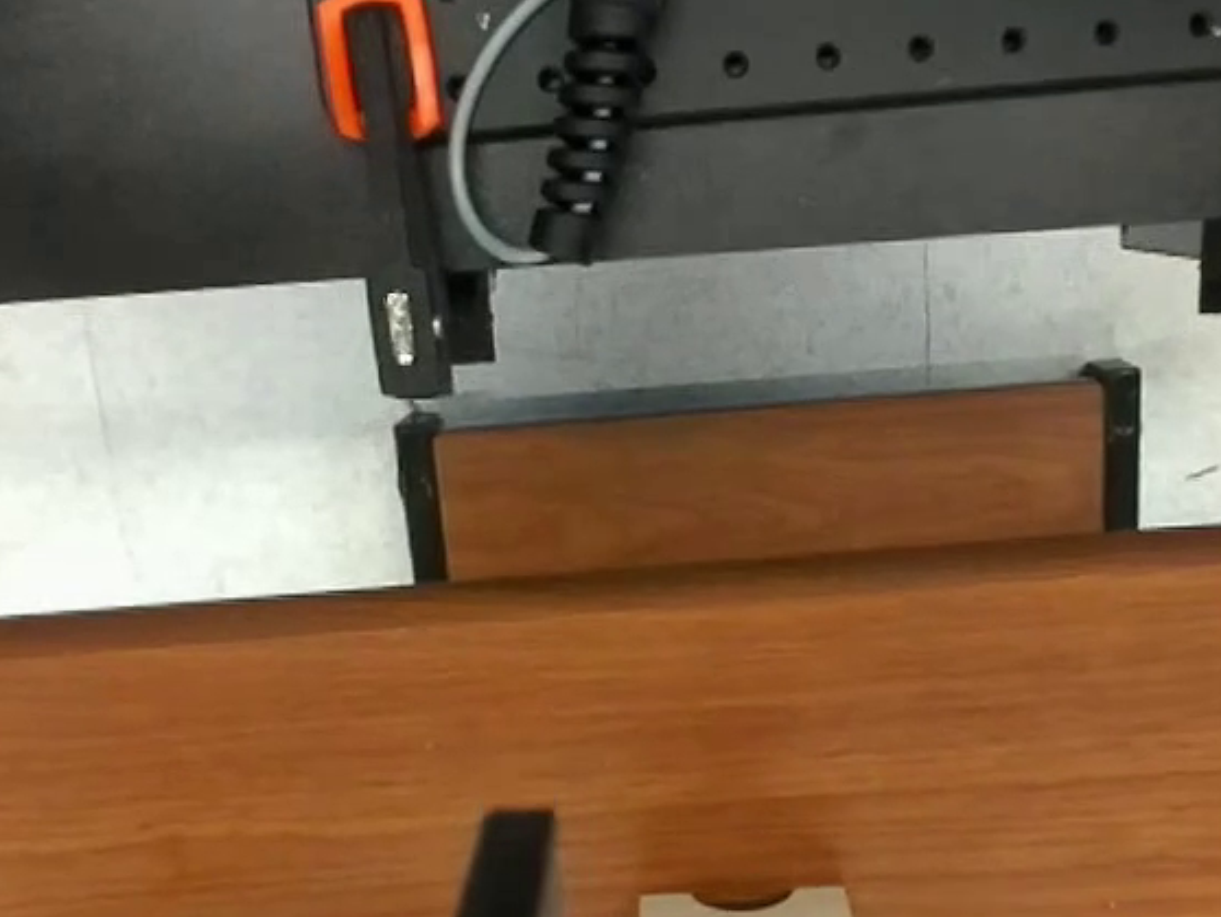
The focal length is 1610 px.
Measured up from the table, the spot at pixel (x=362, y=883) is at 0 cm.
